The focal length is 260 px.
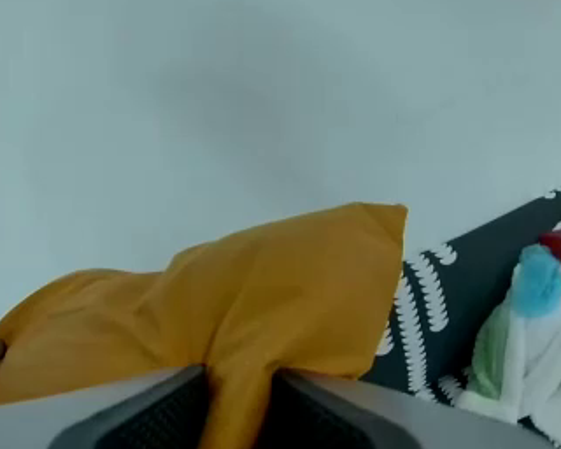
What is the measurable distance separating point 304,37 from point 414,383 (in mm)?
729

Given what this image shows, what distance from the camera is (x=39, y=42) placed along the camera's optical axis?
1.197 ft

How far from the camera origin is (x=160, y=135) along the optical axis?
17.76 inches

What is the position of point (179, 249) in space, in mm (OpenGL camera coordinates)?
(-203, -52, -508)

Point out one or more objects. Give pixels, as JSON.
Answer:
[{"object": "pillow", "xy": [228, 295]}]

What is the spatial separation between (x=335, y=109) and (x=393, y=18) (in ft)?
0.743

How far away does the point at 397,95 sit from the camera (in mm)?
468

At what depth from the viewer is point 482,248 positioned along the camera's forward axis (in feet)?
1.657

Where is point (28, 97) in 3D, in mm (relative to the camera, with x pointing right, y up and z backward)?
(-533, 285, -392)

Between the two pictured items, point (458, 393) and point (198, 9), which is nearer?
point (198, 9)

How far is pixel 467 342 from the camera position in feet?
1.631

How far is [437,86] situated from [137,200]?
2.106ft

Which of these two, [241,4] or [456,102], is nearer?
[241,4]

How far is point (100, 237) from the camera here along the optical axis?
19.01 inches

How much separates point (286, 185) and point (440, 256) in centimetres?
34.9

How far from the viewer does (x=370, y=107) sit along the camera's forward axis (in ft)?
1.545

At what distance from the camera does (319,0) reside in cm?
41.1
